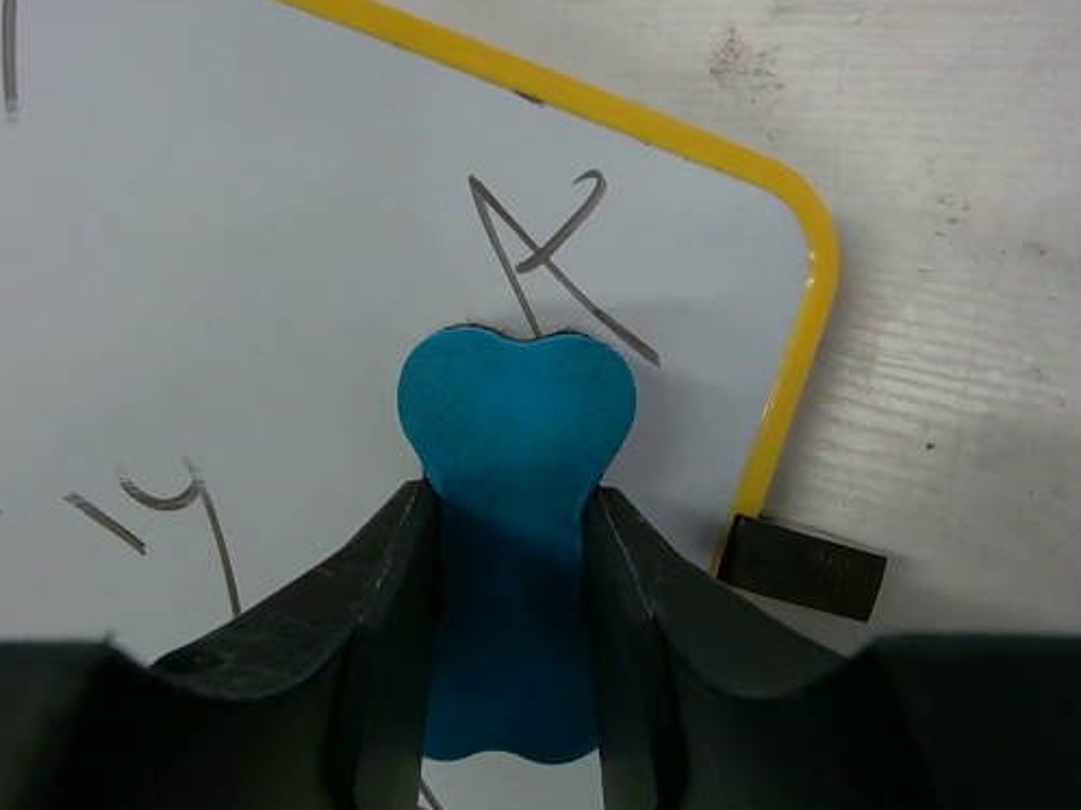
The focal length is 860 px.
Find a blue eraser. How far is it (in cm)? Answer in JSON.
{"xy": [515, 424], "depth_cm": 13.8}
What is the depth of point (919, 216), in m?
0.18
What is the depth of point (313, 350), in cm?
15.1
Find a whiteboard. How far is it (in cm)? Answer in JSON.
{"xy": [261, 185], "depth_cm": 15.1}
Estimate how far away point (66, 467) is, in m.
0.15
